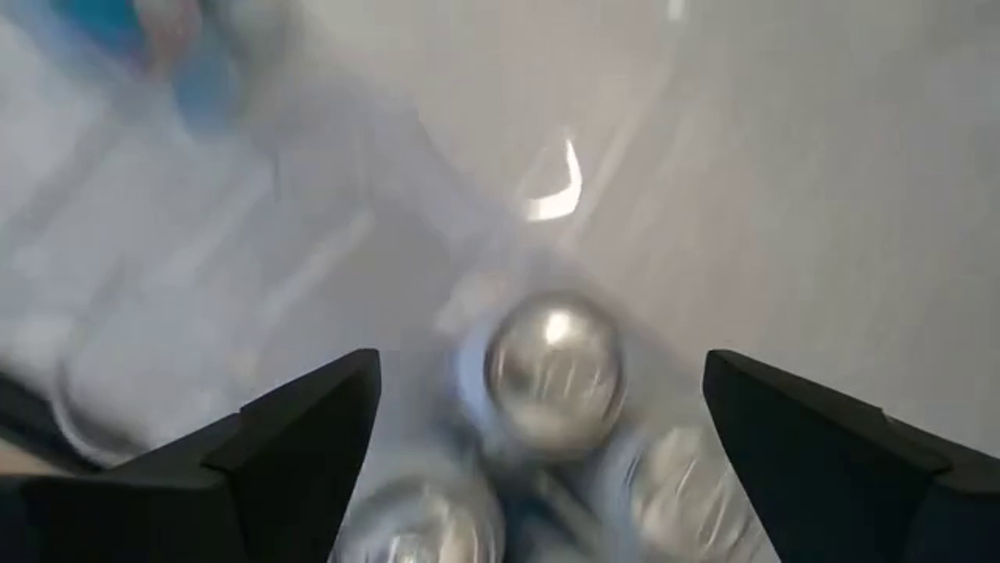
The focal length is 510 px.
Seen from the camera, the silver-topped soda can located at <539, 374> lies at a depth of 30.3 centimeters.
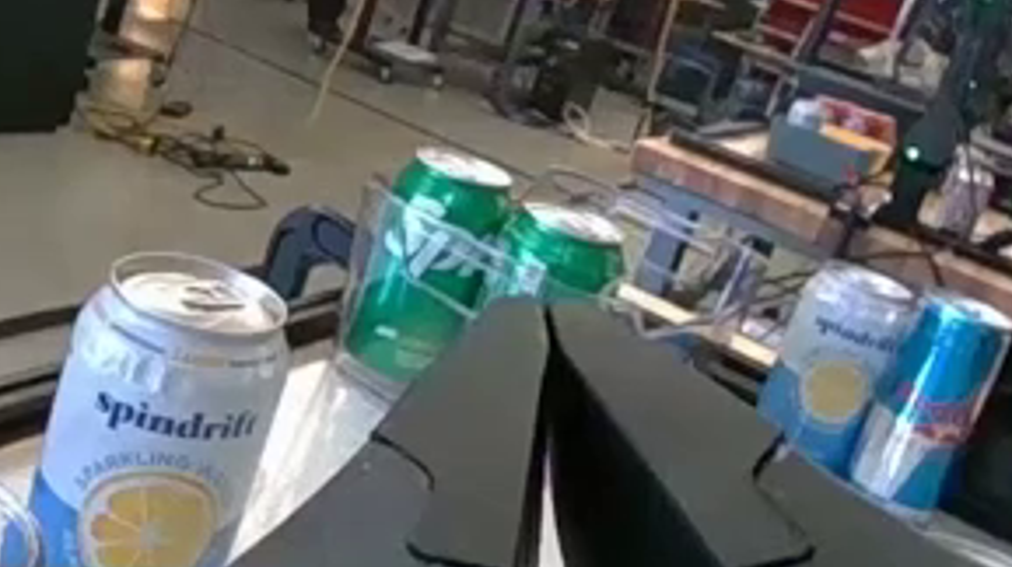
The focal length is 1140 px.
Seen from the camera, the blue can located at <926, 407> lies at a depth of 63.1 centimeters.
